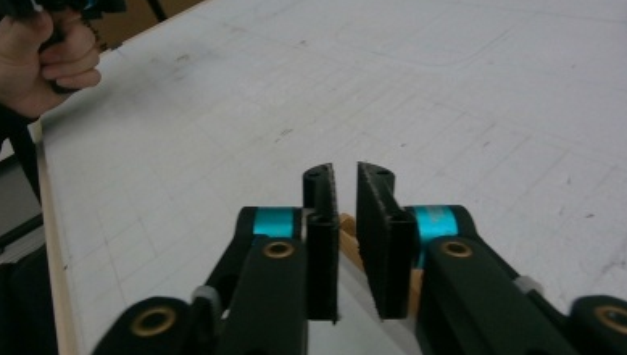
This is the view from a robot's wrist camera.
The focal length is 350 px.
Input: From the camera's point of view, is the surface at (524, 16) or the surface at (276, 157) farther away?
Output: the surface at (524, 16)
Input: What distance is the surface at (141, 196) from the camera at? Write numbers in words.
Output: two hundred forty-two millimetres
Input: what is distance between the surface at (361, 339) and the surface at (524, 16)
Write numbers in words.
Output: two hundred seventy-five millimetres
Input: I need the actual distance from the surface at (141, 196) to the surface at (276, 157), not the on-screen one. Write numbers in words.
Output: one hundred millimetres
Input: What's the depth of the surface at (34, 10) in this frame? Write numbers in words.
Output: two hundred fifty-nine millimetres
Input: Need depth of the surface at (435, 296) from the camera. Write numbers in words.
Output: sixty-seven millimetres
